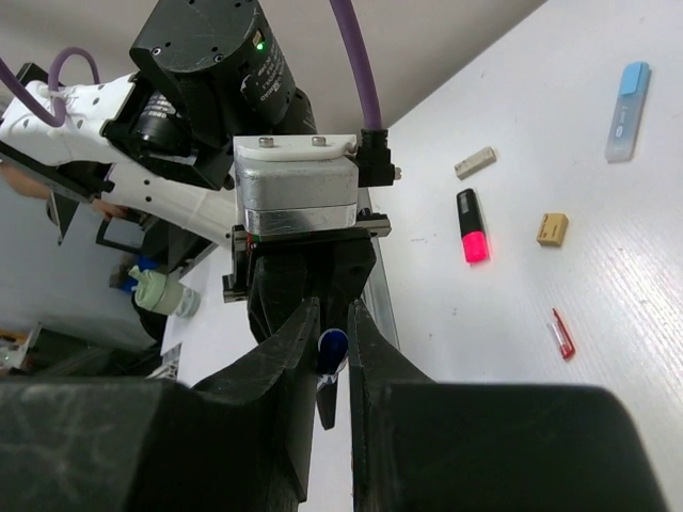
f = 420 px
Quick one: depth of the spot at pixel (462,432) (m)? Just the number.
0.032

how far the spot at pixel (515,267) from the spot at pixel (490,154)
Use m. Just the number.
0.165

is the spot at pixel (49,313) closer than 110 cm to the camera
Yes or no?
no

